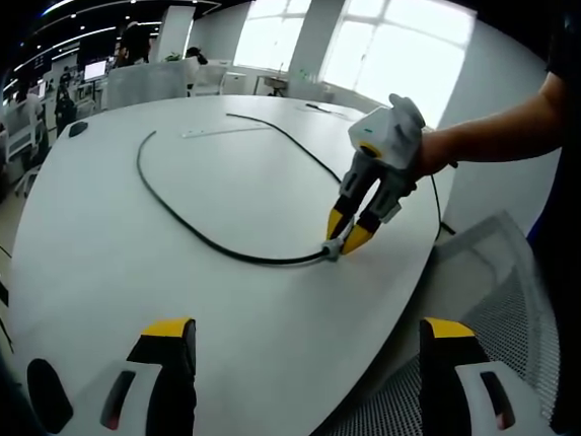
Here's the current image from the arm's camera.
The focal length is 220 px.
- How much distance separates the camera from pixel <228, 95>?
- 41.1 in from the camera.
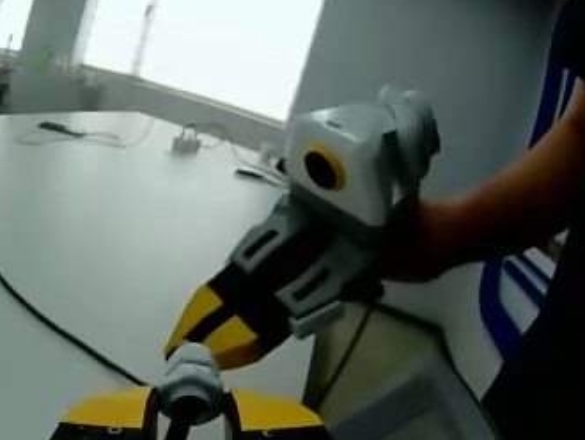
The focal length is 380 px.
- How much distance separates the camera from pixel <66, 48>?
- 96.5 in from the camera.
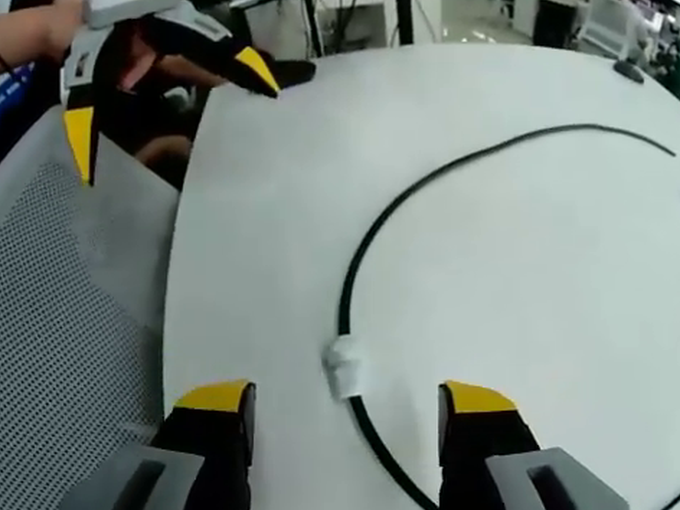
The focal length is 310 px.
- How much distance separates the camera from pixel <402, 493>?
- 4.7 in from the camera.
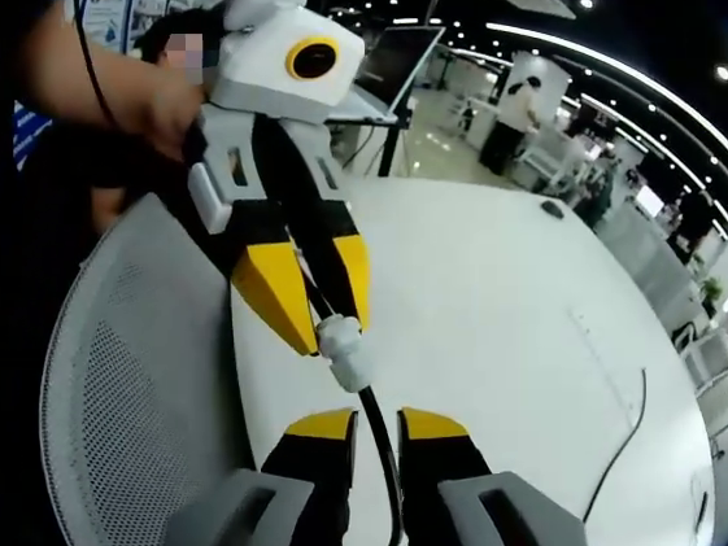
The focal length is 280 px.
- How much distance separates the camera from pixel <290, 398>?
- 10.0 in from the camera.
